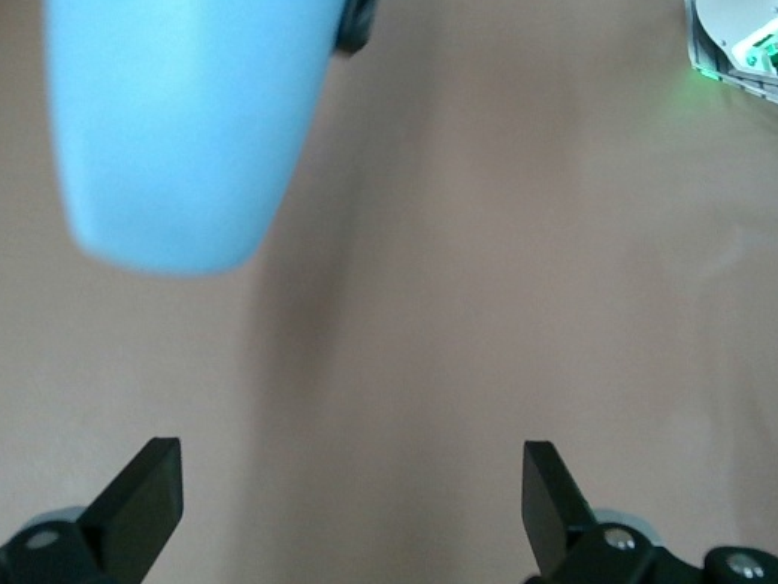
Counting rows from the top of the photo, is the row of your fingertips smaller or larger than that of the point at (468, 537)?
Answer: smaller
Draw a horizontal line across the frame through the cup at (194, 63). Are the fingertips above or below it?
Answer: below
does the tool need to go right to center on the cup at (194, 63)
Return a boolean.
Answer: false
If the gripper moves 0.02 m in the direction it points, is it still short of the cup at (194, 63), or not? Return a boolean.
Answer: true
